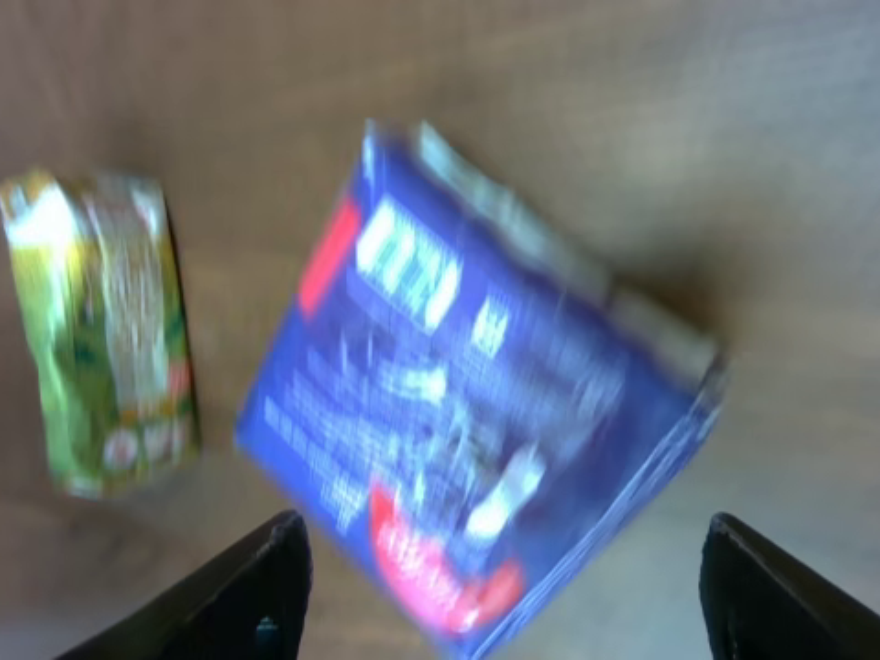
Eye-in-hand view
depth to the snack bag seen at (x=87, y=228):
24cm.
the snack bag seen at (x=87, y=228) maximum length:
13cm.
